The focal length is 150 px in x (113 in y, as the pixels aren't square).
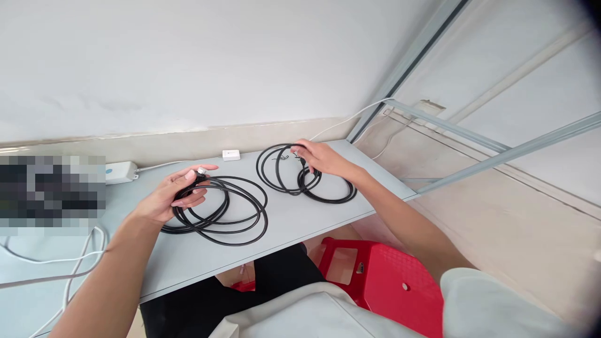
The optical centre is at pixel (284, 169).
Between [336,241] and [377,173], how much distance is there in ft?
1.838

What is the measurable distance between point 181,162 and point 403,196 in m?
0.734

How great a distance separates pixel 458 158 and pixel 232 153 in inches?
29.94

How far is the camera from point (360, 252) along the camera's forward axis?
627 mm

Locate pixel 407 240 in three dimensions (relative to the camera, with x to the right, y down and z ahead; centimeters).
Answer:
(23.7, 18.2, 28.6)

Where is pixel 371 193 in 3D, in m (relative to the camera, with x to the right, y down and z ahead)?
(0.176, 0.068, 0.298)

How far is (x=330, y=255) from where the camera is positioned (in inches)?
31.43

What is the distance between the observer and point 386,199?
0.955ft

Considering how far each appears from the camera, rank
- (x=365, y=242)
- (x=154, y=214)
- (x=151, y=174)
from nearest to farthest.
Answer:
(x=154, y=214) → (x=151, y=174) → (x=365, y=242)

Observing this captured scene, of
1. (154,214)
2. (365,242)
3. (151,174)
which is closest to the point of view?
(154,214)

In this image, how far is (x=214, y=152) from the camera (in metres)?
0.492

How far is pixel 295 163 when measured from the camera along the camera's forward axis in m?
0.520

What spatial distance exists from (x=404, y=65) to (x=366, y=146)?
1.431 feet

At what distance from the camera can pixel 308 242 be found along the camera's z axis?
98.0 centimetres

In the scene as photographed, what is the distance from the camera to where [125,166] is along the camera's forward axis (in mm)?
403

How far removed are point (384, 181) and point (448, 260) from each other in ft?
1.067

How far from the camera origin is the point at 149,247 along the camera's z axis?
0.844ft

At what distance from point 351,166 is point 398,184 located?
33.9 centimetres

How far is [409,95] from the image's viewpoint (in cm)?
56.3

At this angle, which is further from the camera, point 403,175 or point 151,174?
point 403,175

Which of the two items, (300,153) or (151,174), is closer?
(300,153)

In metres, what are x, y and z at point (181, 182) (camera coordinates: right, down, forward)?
(-0.161, 0.030, 0.235)
